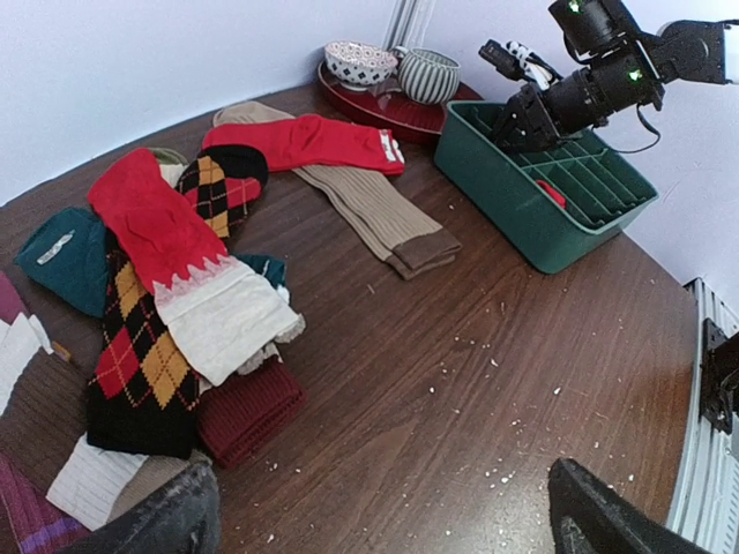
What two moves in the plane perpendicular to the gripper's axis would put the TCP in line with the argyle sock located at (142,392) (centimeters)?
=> left: 15.6 centimeters / down: 6.5 centimeters
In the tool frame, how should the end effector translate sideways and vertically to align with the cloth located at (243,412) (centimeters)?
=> left: 9.0 centimeters / down: 8.1 centimeters
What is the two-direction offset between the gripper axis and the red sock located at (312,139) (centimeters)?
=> left: 8.2 centimeters / up: 6.6 centimeters
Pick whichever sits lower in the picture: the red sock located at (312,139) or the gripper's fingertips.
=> the gripper's fingertips
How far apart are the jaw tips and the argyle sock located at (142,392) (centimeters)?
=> approx. 19.7 centimeters
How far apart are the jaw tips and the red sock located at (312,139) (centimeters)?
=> approx. 38.9 centimeters
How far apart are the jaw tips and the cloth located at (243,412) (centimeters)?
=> approx. 16.3 centimeters
